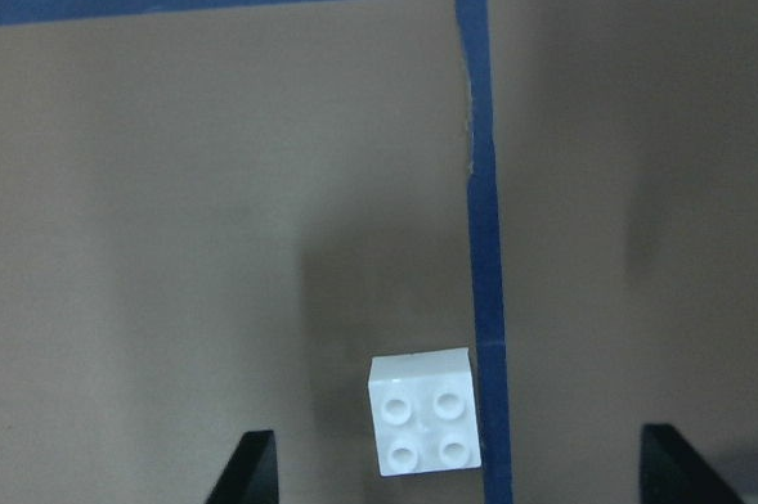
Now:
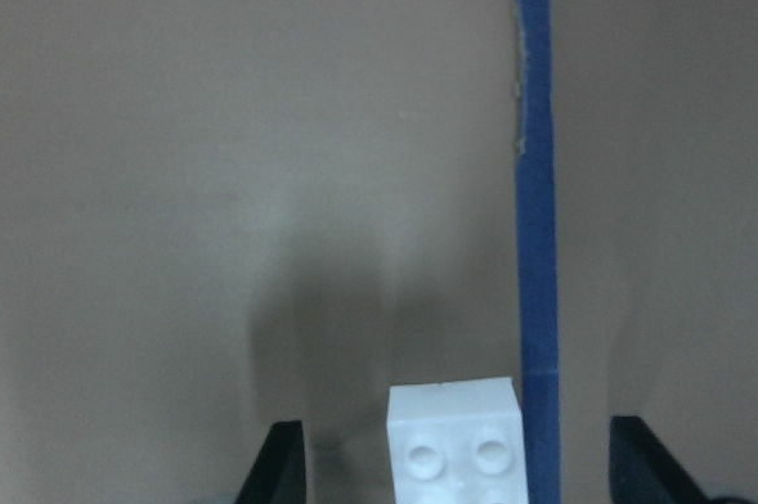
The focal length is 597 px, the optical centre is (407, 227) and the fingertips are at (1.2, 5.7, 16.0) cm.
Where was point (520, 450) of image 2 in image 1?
[471, 401]
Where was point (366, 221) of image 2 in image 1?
[352, 227]
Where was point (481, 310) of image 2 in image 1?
[443, 295]
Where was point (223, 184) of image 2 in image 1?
[239, 201]
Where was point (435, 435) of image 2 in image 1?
[406, 391]
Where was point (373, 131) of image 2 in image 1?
[357, 159]
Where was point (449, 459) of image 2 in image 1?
[416, 409]
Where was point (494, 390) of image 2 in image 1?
[453, 356]
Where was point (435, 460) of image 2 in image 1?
[405, 410]
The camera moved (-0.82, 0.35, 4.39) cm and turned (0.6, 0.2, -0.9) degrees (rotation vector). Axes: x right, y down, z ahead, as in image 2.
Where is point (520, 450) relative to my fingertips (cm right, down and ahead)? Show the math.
Same point in image 1: (471, 401)
Lens distortion: small
Corrected for the turn = (471, 401) rotated by (-0.6, -0.2, 0.9) degrees = (466, 409)
Parallax in x = 466 - 520 = -54 px
Pixels from centre = 466 - 407 = 59 px
Depth = (focal length · move right - pixels from centre · move ahead) / parallax = (597 · (-0.82) - 59 · 4.39) / (-54) = (-489.54 - 259.01) / (-54) = -748.55 / (-54) = 13.9 cm
Right of the camera = (x - centre x) · depth / focal length = (520 - 407) · 13.9 / 597 = 2.6 cm
Down from the camera = (y - centre y) · depth / focal length = (450 - 227) · 13.9 / 597 = 5.2 cm
Offset = (right, down, depth) - fingertips = (2.6, 5.2, 13.9) - (1.2, 5.7, 16.0) = (1.4, -0.5, -2.1) cm
Is that point where the fingertips would close? yes
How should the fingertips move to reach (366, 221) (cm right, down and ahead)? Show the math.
Same point in image 1: (352, 227)
Lens distortion: small
Corrected for the turn = (352, 227) rotated by (-0.6, -0.2, 0.9) degrees = (350, 232)
Parallax in x = 350 - 366 = -16 px
Pixels from centre = 350 - 407 = -57 px
Depth = (focal length · move right - pixels from centre · move ahead) / parallax = (597 · (-0.82) - (-57) · 4.39) / (-16) = (-489.54 - (-250.23)) / (-16) = -239.31 / (-16) = 15.0 cm
Right of the camera = (x - centre x) · depth / focal length = (366 - 407) · 15.0 / 597 = -1.0 cm
Down from the camera = (y - centre y) · depth / focal length = (221 - 227) · 15.0 / 597 = -0.2 cm
Offset = (right, down, depth) - fingertips = (-1.0, -0.2, 15.0) - (1.2, 5.7, 16.0) = (-2.2, -5.9, -1.0) cm
Is that point where the fingertips would close? no
